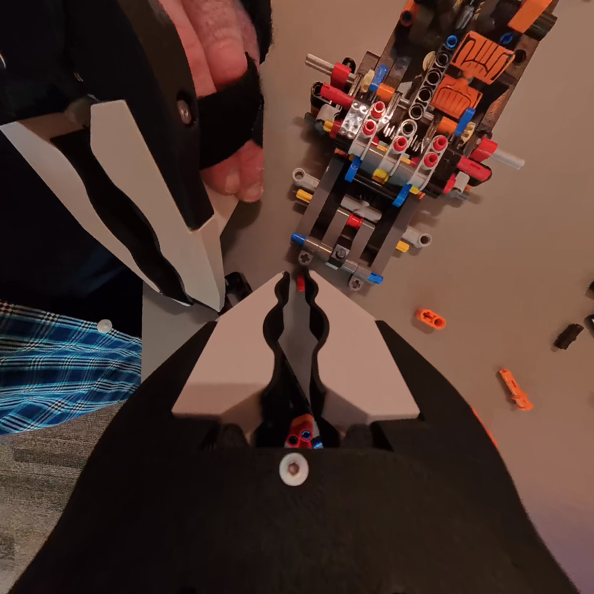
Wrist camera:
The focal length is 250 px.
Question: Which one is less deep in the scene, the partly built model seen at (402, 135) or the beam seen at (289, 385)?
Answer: The partly built model.

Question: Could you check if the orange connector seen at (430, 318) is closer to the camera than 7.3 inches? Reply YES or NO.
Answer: YES.

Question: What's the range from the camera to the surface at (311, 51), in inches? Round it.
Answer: 6 inches.

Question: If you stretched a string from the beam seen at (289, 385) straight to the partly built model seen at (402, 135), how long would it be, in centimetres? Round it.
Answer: 15 centimetres.

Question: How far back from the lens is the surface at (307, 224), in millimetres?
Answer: 141 millimetres.

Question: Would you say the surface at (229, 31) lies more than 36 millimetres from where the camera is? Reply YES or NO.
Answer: YES.

